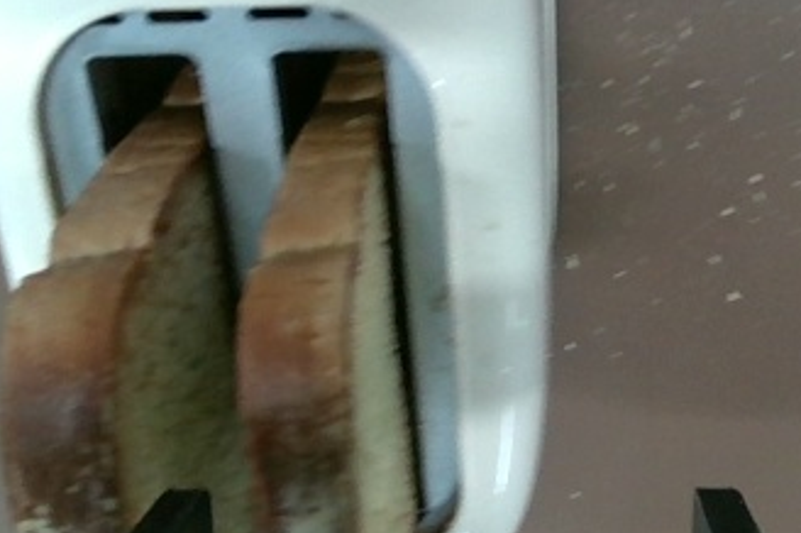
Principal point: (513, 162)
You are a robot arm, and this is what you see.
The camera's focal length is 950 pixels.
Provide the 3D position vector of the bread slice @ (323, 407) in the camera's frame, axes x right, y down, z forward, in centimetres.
-3.2, 4.1, 15.8
